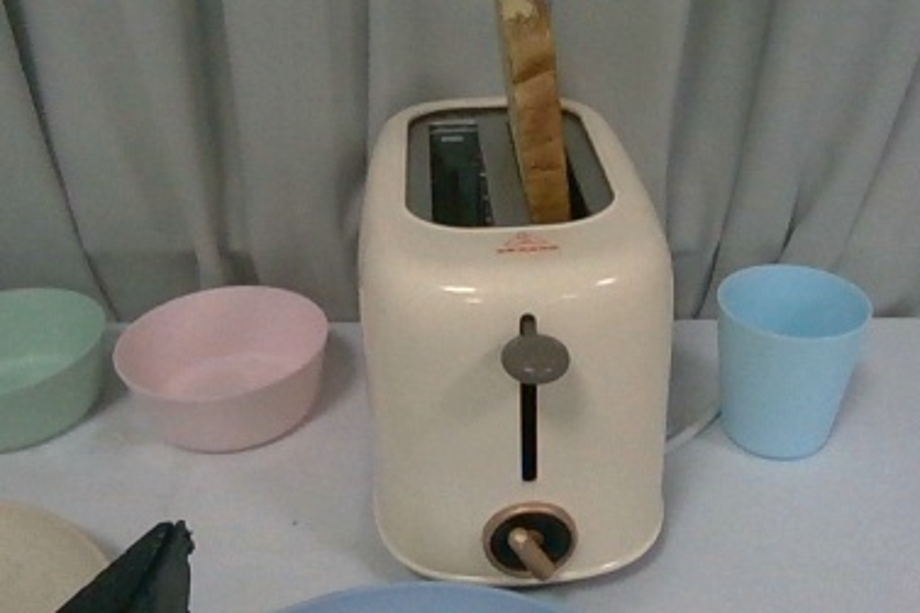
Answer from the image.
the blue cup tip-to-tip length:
10.2 cm
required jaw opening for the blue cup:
6.5 cm
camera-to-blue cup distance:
49.0 cm
